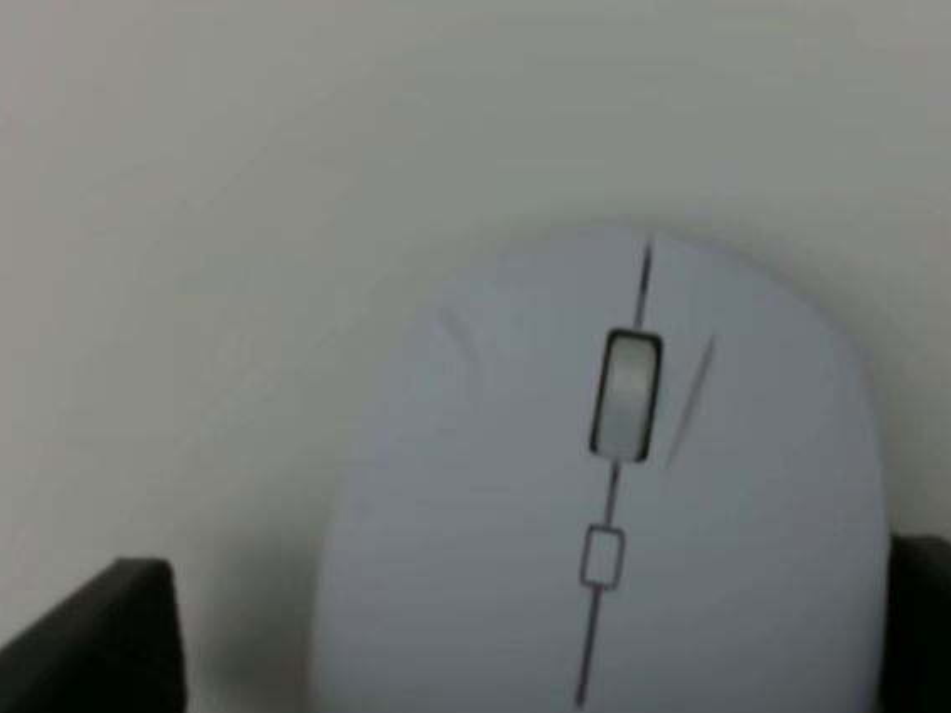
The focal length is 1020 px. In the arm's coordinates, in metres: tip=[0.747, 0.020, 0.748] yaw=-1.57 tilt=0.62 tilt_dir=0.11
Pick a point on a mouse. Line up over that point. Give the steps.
Mouse: at (606, 523)
Going straight down, the gripper lands at: (521, 590)
Offset right in the image ≈ 0.011 m
Offset up in the image ≈ 0.008 m
Image right, in the arm's axes = (cos(yaw), sin(yaw)) = (cos(-1.57), sin(-1.57)) = (0.001, -1.000)
Image up, in the arm's axes = (-sin(yaw), cos(yaw)) = (1.000, 0.001)
Move = offset right × image right + offset up × image up = 0.011 × (0.001, -1.000) + 0.008 × (1.000, 0.001) = (0.008, -0.011) m
Goal = tip + move = (0.747, 0.020) + (0.008, -0.011) = (0.755, 0.009) m
Length of the move = √(0.008² + (-0.011)²) = 0.014 m
Lined up before moving (within 0.02 m)? 0.014 < 0.02, so yes
